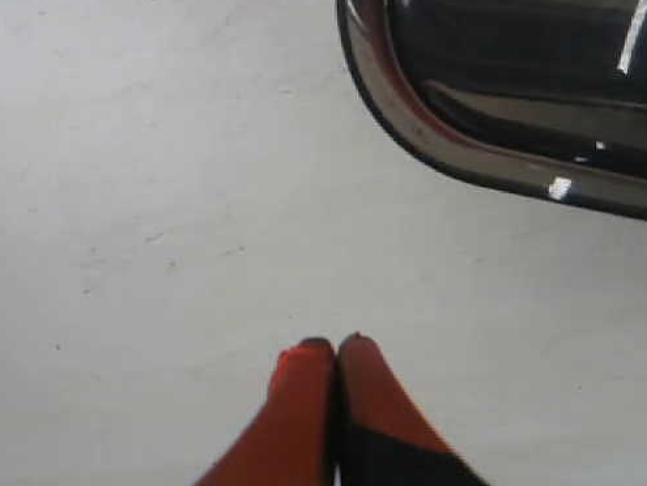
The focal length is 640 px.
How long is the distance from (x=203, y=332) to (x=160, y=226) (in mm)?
44

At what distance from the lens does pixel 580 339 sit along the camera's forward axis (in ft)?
0.760

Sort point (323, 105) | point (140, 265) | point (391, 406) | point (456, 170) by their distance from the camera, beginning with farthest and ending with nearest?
point (140, 265) > point (323, 105) > point (456, 170) > point (391, 406)

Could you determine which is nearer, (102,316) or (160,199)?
(160,199)

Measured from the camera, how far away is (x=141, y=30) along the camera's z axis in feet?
0.644

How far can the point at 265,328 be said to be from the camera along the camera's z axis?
0.238m

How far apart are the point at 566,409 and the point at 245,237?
136mm

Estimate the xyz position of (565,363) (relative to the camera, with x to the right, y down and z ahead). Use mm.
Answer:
(88, 44, 236)

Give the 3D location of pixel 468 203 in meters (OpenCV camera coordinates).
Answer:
(0.048, -0.013, 0.213)

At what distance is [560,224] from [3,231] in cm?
19.1

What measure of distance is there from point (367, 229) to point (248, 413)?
0.090m

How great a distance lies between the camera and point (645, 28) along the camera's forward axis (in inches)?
7.31

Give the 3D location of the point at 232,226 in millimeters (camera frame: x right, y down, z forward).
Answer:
(-32, -6, 222)

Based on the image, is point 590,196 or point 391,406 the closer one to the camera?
point 391,406

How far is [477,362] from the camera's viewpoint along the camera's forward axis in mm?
238

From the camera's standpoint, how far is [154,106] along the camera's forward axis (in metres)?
0.206

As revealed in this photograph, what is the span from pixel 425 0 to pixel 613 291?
119 millimetres

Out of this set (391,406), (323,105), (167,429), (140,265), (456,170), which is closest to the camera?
(391,406)

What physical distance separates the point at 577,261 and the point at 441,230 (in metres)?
0.048

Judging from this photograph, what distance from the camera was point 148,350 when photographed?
9.62 inches

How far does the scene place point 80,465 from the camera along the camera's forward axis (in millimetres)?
270

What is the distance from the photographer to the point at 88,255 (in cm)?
22.9

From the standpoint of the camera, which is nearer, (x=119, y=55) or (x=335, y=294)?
(x=119, y=55)
